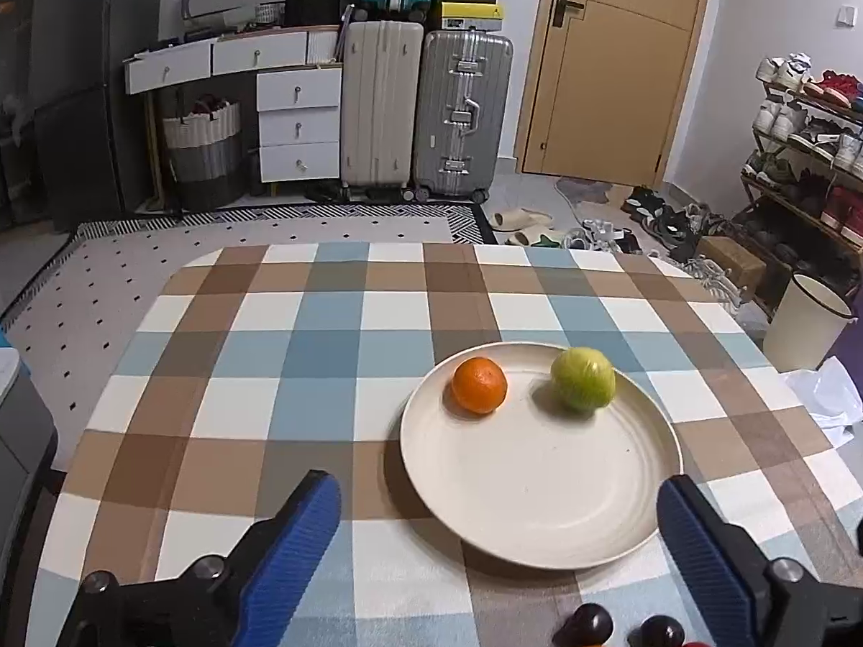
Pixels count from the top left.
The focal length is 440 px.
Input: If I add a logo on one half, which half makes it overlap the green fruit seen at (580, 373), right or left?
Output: Right
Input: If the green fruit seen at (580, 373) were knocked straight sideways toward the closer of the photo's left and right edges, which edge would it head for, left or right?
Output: Right
